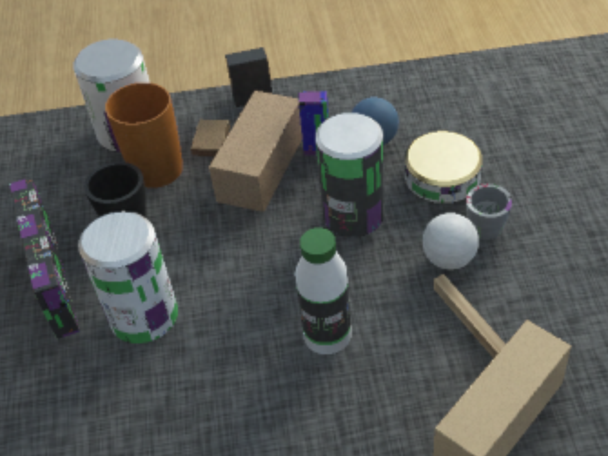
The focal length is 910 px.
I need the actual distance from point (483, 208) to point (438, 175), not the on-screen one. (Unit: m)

About 0.060 metres.

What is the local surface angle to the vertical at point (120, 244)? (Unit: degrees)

About 90°.

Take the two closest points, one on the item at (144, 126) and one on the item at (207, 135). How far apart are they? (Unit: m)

About 0.013 metres.

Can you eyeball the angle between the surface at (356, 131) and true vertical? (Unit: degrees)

About 90°.

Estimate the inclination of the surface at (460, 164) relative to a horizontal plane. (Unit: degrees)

About 0°.

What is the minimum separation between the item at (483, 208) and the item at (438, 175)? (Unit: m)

About 0.021 metres.

